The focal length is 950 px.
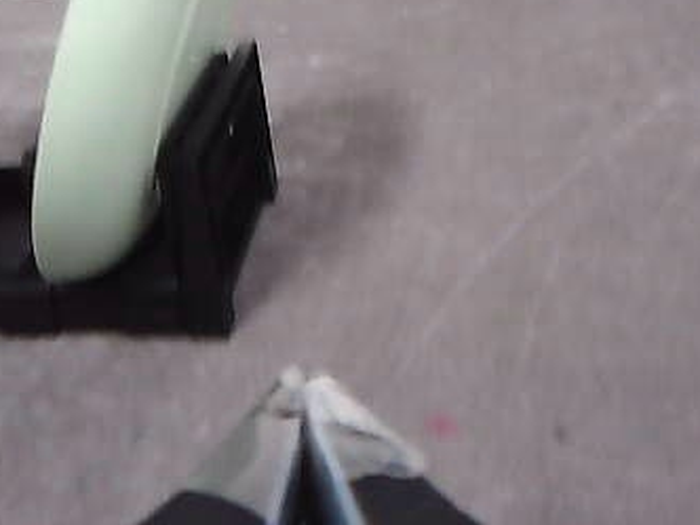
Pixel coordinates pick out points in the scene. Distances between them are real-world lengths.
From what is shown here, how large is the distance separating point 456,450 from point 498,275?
0.10m

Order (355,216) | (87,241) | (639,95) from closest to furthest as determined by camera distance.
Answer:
(87,241) → (355,216) → (639,95)

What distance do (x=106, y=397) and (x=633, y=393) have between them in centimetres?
18.3

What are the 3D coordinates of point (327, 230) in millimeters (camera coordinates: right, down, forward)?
(-10, -14, 424)

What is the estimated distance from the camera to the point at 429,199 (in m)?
0.44

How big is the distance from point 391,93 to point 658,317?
0.788 feet

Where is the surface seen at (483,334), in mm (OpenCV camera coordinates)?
(49, 26, 354)

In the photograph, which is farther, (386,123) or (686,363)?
(386,123)

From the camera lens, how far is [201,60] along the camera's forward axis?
1.207 ft

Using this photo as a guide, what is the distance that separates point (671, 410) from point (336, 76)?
323mm

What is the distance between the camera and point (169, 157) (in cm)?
32.5

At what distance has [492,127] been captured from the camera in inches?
19.61

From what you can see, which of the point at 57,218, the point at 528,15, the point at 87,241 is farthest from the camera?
the point at 528,15

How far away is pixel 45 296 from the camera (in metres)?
0.36

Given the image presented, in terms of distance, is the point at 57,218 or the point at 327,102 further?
the point at 327,102

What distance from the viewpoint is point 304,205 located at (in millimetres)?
446

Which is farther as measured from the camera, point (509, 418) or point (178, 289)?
point (178, 289)

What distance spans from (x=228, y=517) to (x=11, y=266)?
350 millimetres

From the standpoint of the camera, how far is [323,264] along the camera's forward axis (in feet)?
1.32

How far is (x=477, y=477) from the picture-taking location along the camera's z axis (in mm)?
297

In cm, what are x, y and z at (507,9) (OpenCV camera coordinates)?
(10.7, -17.2, 64.5)

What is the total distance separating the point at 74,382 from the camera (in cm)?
35.1

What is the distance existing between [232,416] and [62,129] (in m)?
0.12
